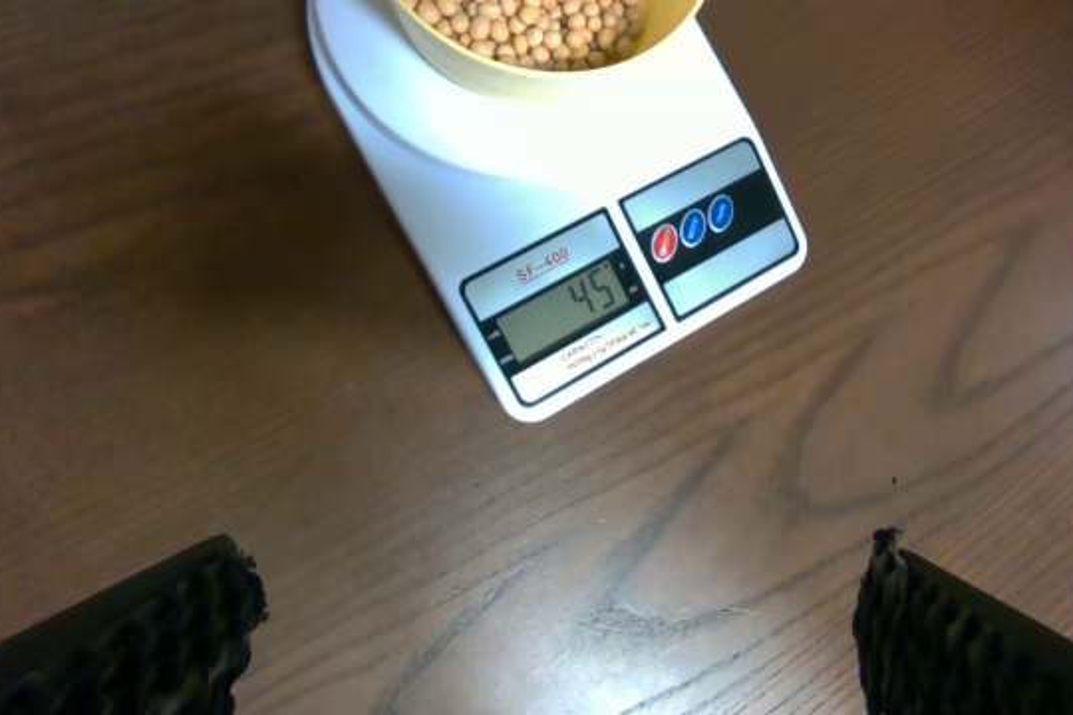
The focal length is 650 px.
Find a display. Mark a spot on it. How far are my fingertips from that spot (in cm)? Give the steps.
Where the fingertips would meet: at (558, 586), depth ≈ 9.5 cm
Display: at (587, 296), depth ≈ 25.5 cm
Ahead = object depth - fingertip depth = 25.5 - 9.5 = 16.0 cm
Right of the fingertips ≈ 1.0 cm
Down from the fingertips ≈ -5.8 cm
Distance = √(ahead² + right² + down²) = √(16.0² + 1.0² + (-5.8)²) = 17.0 cm
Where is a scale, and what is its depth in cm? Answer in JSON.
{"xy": [601, 221], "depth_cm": 25.6}
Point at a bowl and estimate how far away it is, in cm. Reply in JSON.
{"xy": [485, 76], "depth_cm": 19.8}
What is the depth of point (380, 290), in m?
0.258
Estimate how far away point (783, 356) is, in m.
0.291
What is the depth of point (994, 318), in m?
0.316
